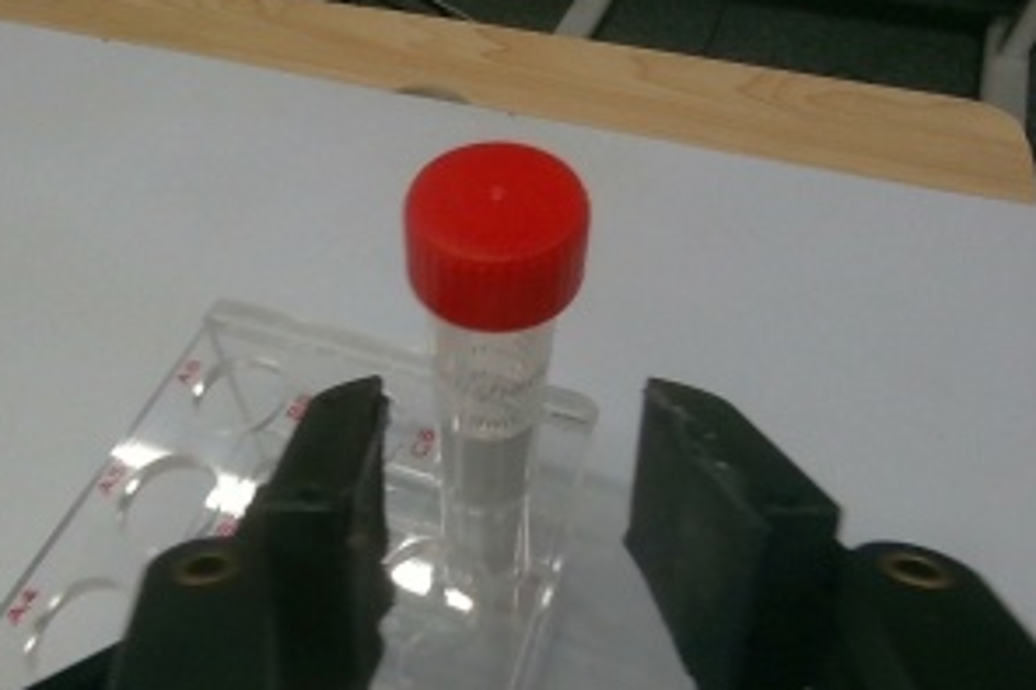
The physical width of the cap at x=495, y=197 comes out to 1.9 cm.
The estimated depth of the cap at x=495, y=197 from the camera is 8.1 cm.
